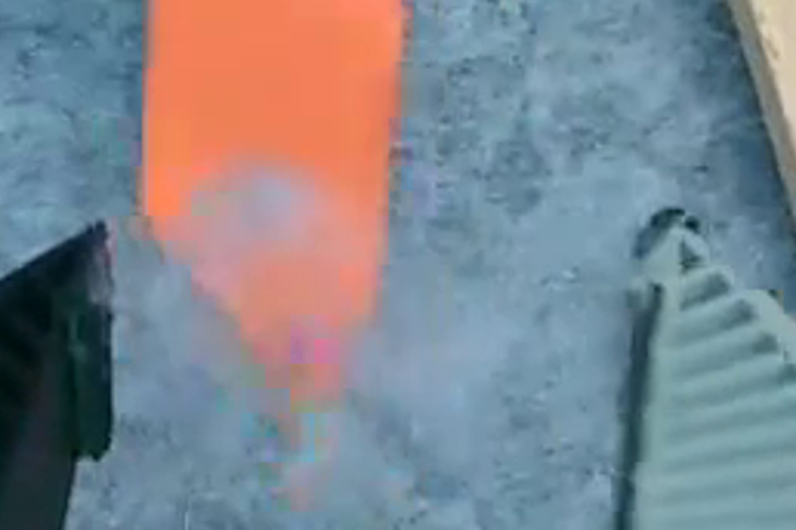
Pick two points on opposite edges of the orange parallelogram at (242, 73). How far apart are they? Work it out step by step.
Real span ≈ 2.6 cm
Edge pixels: (143, 70), (399, 79)
Span in the image = √((399 − 143)² + (79 − 70)²) = 256 px
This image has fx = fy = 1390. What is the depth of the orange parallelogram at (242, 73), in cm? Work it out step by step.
Depth = focal length × real span / span in the image = 1390 × 2.6 / 256 = 14.1 cm
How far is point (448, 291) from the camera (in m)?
0.156
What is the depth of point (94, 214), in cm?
15.3
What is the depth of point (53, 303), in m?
0.119
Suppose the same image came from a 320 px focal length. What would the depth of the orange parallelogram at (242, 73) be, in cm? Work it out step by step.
Depth = focal length × real span / span in the image = 320 × 2.6 / 256 = 3.2 cm
